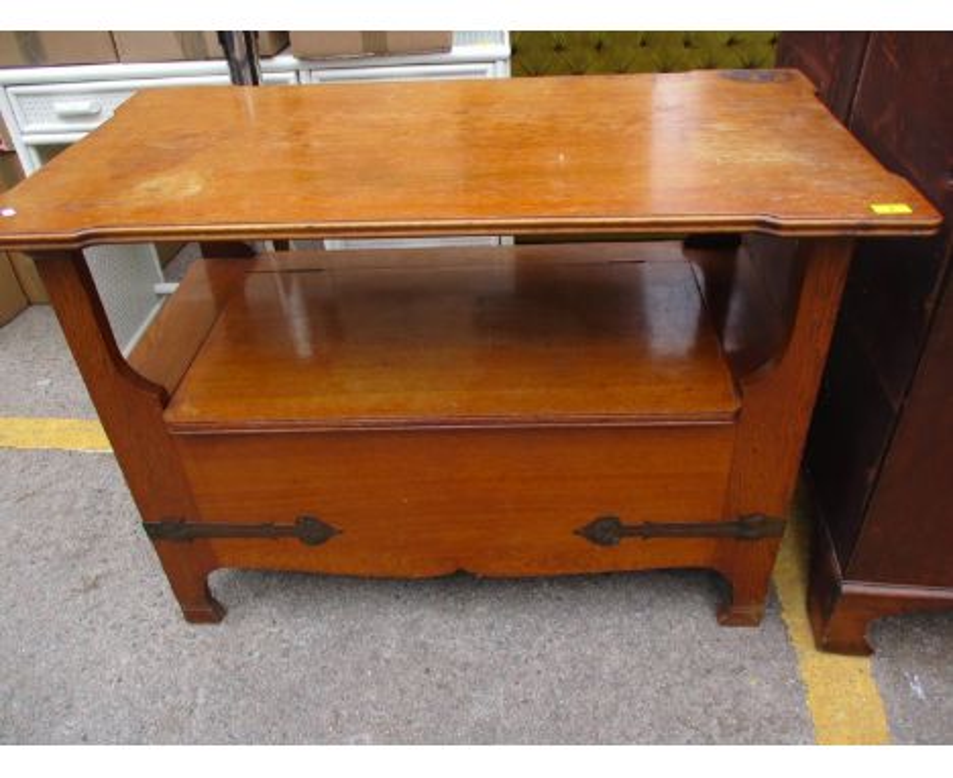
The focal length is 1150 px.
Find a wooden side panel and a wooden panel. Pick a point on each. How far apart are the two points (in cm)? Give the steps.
Wooden side panel: at (131, 424), depth ≈ 176.7 cm
Wooden panel: at (459, 347), depth ≈ 186.5 cm
Gap in the image plane ≈ 51.8 cm
Depth gap = 186.5 - 176.7 = 9.8 cm
Distance = √(gap in the image plane² + depth gap²) = √(51.8² + 9.8²) = 52.7 cm
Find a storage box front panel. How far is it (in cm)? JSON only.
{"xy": [463, 497], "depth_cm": 183.2}
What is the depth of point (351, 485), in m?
1.825
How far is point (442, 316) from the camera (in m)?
1.943
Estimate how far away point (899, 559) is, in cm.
181.1
